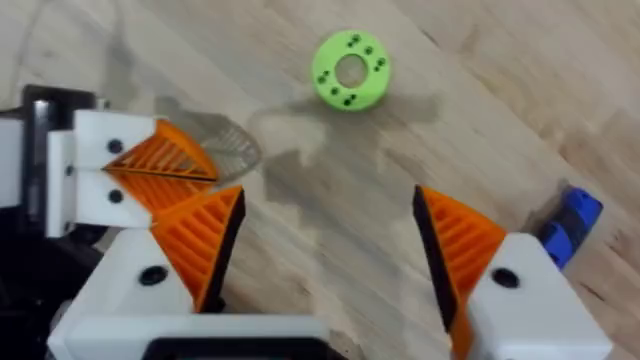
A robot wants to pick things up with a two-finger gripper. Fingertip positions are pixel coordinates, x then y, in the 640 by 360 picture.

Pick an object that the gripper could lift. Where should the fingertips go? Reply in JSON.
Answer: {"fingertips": [[320, 35], [349, 72]]}

